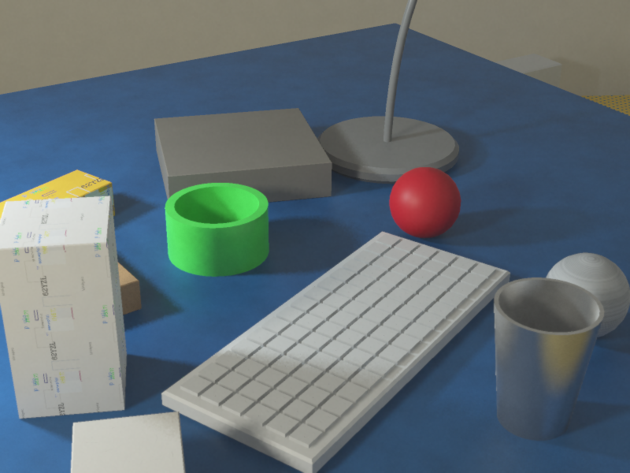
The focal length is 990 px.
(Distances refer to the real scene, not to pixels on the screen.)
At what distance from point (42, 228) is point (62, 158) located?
0.458 meters

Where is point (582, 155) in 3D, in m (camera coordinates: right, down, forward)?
(0.301, -0.091, 1.111)

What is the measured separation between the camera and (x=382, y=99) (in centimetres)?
126.5

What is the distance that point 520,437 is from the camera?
0.678 metres

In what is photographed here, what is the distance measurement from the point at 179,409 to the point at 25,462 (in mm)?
109

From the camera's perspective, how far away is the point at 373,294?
81.0 cm

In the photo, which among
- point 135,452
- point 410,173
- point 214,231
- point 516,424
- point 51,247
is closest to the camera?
point 135,452

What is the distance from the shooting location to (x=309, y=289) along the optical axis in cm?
82.2

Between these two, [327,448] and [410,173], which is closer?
[327,448]

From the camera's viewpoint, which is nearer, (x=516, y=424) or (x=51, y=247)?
(x=51, y=247)

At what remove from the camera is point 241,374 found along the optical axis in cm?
71.5

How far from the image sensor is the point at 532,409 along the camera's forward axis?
0.660 m

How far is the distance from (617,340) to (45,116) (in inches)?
29.29

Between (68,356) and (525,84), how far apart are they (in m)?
0.840

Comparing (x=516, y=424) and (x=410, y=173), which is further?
(x=410, y=173)

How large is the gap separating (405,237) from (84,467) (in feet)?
1.455

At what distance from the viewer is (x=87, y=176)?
0.962 metres

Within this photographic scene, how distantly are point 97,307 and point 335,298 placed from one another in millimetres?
219

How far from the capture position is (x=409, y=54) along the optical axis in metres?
1.432

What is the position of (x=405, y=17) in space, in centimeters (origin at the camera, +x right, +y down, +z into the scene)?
(9.5, -22.8, 102.9)

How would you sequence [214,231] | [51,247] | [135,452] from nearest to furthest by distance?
[135,452], [51,247], [214,231]

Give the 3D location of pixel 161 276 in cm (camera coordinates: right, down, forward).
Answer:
(-13.5, 3.5, 86.6)

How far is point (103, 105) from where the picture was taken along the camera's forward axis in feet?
4.065
